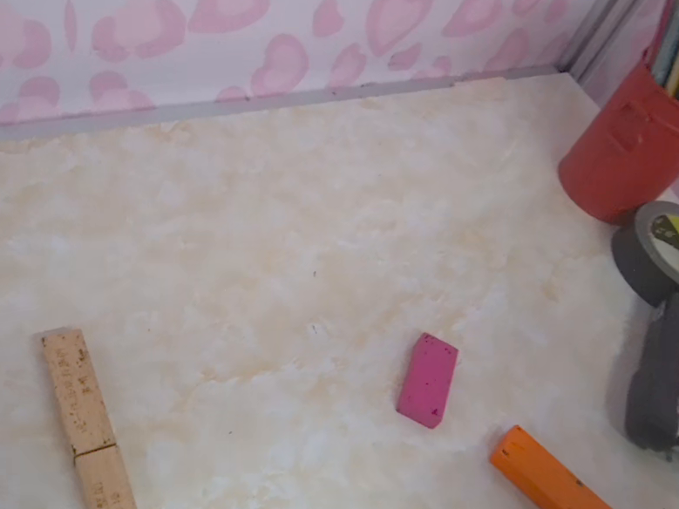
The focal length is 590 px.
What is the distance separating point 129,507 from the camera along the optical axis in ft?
0.953

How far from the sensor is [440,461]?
386mm

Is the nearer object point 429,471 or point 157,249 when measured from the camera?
point 429,471

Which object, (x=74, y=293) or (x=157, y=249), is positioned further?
(x=157, y=249)

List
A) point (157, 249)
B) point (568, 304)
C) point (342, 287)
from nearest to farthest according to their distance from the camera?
1. point (157, 249)
2. point (342, 287)
3. point (568, 304)

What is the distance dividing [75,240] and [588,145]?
0.461 meters

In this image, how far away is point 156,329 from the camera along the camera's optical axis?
37.9cm

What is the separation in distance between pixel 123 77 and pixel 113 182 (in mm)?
101

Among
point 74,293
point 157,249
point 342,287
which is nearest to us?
point 74,293

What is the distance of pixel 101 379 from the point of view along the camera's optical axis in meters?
0.345

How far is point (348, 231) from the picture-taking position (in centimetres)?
49.0

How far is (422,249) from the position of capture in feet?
1.657

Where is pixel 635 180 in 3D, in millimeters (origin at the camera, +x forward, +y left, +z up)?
(566, -259, 56)

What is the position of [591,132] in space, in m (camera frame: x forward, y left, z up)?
(0.591, -0.229, 0.100)

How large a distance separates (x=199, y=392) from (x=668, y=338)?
37.4cm

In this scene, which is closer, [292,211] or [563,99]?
[292,211]

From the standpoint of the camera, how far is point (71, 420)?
31.0cm

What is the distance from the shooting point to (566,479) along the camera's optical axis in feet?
1.284

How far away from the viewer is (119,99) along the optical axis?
510 mm

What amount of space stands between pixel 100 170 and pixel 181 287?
0.116 metres

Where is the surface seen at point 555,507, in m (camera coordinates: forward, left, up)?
(0.379, -0.140, -0.156)

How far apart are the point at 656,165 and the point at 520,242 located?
12.7cm

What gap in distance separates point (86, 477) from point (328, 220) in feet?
0.886
